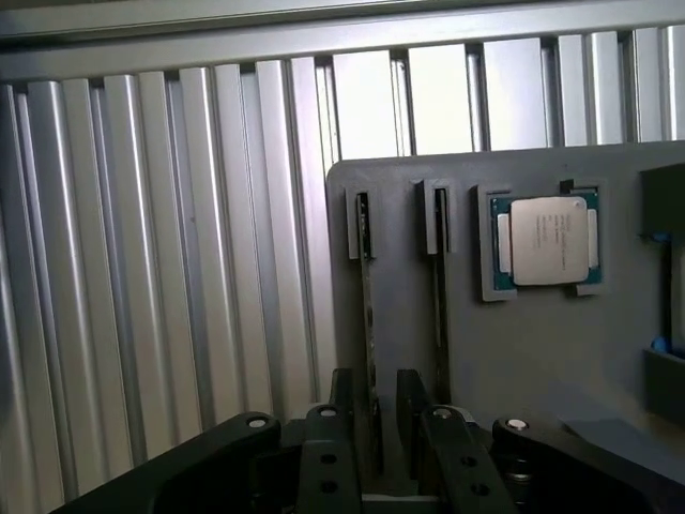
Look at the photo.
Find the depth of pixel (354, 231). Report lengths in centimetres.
19.7 cm
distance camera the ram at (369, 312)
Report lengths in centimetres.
21.1 cm
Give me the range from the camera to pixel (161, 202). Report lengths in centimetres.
22.6 cm
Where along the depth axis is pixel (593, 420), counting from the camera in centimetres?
22.1 cm
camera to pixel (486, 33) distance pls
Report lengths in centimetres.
22.0 cm
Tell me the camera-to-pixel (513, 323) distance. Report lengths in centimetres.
21.9 cm
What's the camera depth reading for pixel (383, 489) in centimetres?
22.1 cm
